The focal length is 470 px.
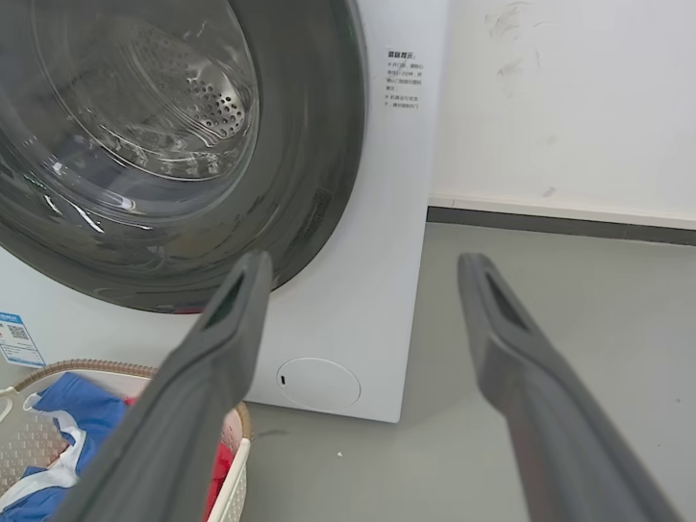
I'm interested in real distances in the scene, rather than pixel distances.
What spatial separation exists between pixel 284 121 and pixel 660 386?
2.399 ft

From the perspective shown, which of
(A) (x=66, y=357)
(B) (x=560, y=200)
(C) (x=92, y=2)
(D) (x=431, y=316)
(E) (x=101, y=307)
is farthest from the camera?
(B) (x=560, y=200)

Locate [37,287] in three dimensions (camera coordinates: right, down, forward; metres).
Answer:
(-0.400, 0.034, 0.612)

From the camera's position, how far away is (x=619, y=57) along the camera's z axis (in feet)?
2.84

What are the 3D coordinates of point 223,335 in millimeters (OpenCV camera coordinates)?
(-23, 14, 88)

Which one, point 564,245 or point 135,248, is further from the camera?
point 564,245

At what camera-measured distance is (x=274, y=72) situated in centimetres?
37.3

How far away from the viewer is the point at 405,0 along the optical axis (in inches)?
13.75

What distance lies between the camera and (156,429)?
71mm

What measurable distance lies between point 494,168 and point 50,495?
94.4 cm

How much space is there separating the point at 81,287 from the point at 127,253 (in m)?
0.08

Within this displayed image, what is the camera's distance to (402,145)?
1.370ft

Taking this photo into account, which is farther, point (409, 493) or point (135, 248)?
point (409, 493)

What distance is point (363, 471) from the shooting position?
64.1cm

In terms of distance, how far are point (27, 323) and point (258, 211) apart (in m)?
0.44

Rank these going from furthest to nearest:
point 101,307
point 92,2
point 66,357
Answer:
point 66,357, point 101,307, point 92,2

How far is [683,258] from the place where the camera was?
1026mm

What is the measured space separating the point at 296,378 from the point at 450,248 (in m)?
0.54

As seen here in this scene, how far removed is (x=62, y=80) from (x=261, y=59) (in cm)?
25.0

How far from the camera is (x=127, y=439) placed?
69 millimetres

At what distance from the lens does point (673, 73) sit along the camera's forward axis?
2.845 feet

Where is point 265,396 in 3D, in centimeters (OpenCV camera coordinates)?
(-11.5, 18.7, 67.0)

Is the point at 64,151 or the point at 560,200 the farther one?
the point at 560,200
